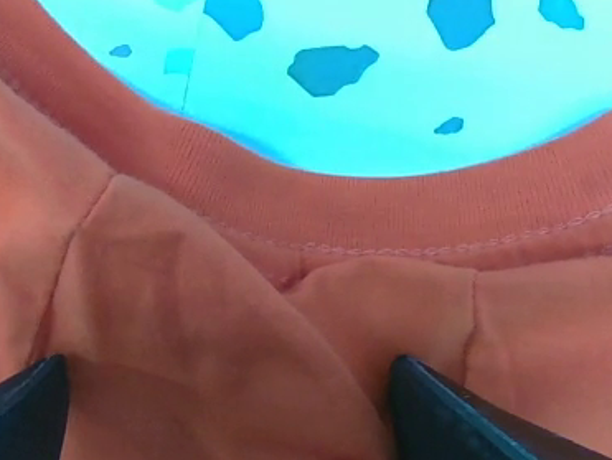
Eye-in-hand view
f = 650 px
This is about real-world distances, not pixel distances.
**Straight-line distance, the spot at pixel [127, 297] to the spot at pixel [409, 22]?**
85 millimeters

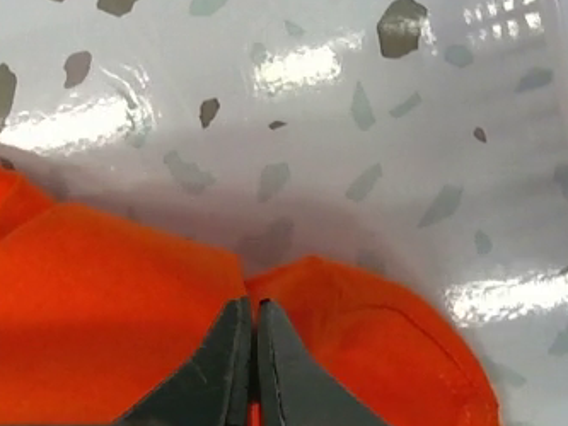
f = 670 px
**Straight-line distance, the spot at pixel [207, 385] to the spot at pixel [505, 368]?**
164 millimeters

